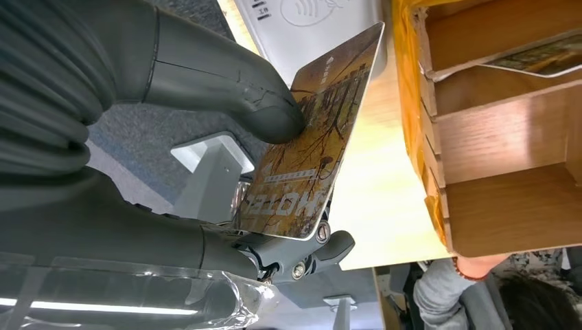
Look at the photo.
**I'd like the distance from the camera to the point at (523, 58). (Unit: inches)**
Roughly 6.0 in from the viewpoint.

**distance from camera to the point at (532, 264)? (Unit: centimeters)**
About 82.7 cm from the camera.

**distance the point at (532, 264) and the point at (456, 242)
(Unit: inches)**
Around 32.5 in, point to point.

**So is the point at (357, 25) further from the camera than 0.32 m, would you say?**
no

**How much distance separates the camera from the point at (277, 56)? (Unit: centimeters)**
Somewhere near 22.5 cm.

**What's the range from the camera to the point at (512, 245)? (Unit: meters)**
I'd estimate 0.215 m.

